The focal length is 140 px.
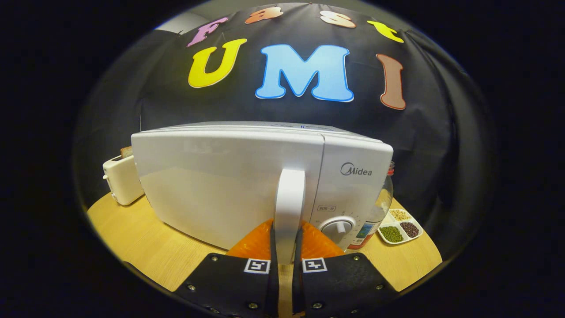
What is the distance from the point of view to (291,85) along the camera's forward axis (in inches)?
16.91

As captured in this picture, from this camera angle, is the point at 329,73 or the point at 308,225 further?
the point at 329,73

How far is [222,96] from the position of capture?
0.471 m

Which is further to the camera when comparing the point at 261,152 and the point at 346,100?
the point at 346,100

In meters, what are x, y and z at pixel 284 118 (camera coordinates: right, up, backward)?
(-0.005, 0.183, -0.471)

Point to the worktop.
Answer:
[146, 247]

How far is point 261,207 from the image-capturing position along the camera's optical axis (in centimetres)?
13.2

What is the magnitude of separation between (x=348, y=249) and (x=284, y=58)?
0.659 m

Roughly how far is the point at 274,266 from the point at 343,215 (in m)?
0.093

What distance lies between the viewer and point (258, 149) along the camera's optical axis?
0.360 feet

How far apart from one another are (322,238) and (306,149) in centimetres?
8.2

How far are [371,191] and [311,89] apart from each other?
44.3 cm

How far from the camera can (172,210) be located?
0.162m

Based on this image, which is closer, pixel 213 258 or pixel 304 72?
pixel 213 258

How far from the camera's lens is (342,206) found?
0.416 feet

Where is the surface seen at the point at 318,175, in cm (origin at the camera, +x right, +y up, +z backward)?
(2.6, -1.0, -11.5)

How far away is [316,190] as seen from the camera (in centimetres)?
12.1

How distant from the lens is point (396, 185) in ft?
1.529
